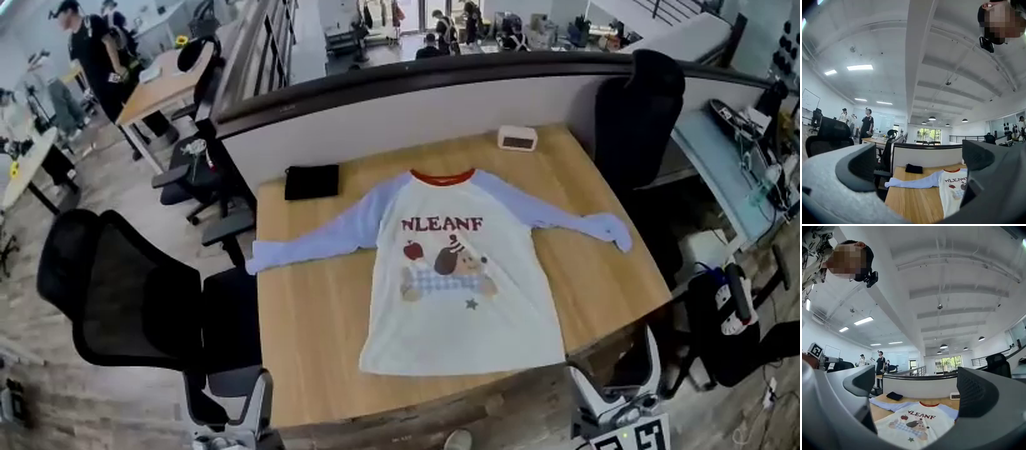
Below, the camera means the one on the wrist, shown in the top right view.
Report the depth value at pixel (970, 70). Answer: About 1.90m
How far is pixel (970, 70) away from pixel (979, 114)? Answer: About 4.37m
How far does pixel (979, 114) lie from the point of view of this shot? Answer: About 4.11m
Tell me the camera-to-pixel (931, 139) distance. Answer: About 7.24m
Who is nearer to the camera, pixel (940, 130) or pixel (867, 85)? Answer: Pixel (867, 85)
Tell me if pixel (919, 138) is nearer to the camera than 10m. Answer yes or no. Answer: Yes
